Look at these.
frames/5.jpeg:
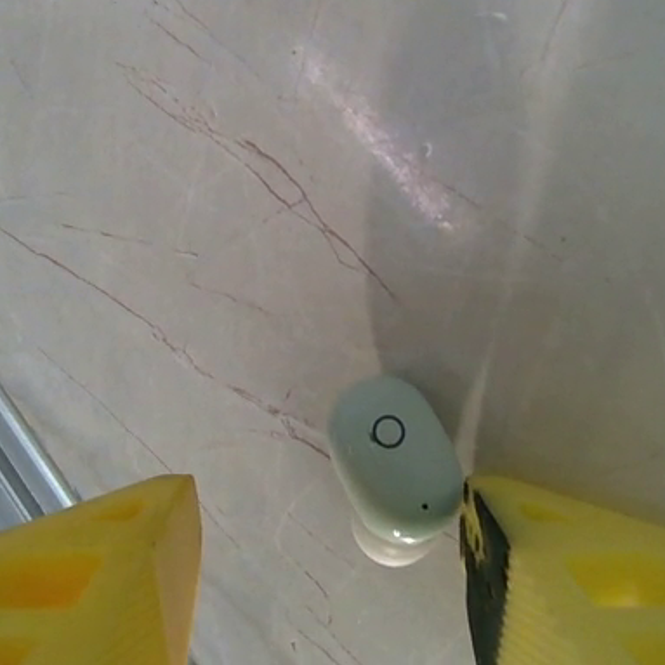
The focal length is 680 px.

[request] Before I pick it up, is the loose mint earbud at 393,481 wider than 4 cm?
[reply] no
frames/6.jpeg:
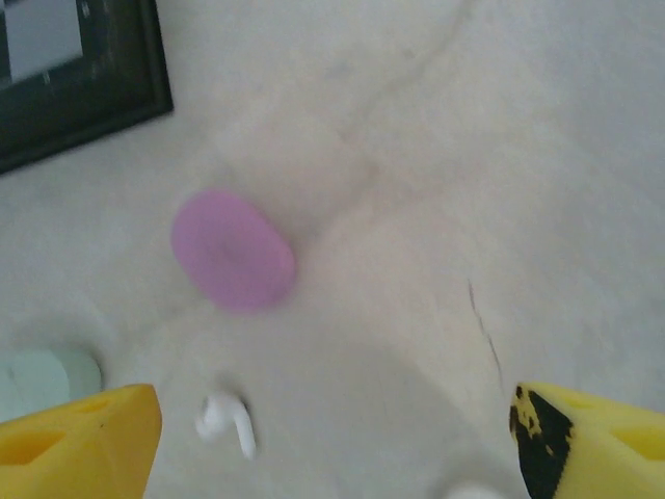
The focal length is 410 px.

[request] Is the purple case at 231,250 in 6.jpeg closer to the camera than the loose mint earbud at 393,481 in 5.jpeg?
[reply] no
